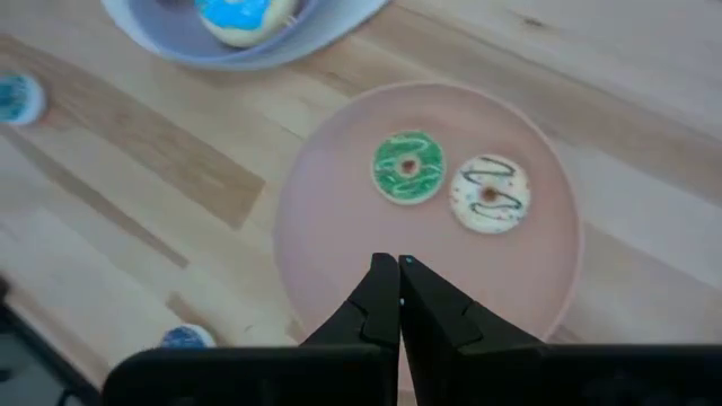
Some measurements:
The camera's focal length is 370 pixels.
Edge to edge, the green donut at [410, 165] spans 0.05 m.
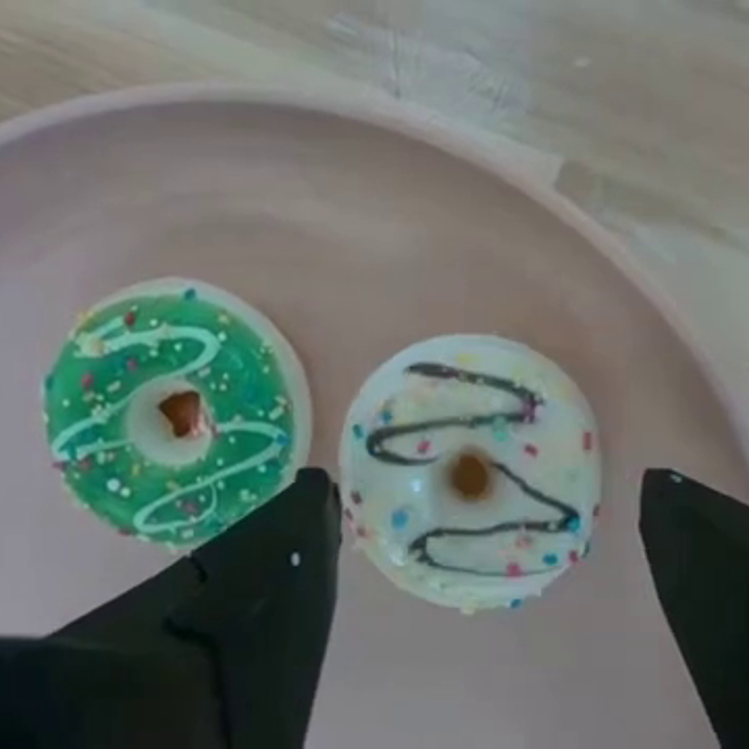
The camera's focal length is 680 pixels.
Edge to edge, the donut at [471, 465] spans 0.04 m.
